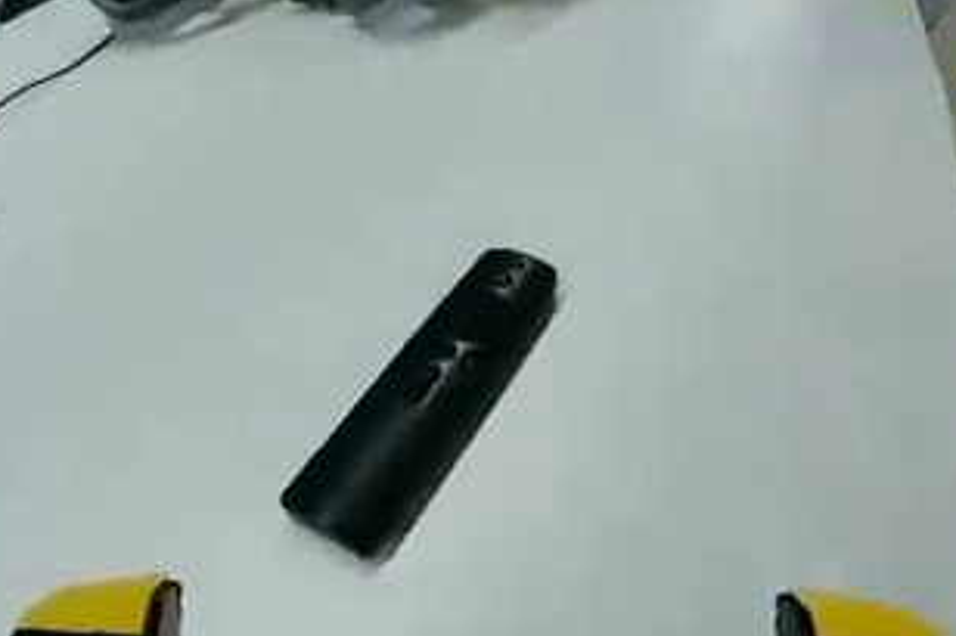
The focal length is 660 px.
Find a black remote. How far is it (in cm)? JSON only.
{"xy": [367, 485], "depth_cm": 20.6}
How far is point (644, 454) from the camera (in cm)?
22.7
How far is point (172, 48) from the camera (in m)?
0.549
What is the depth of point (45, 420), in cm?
23.4
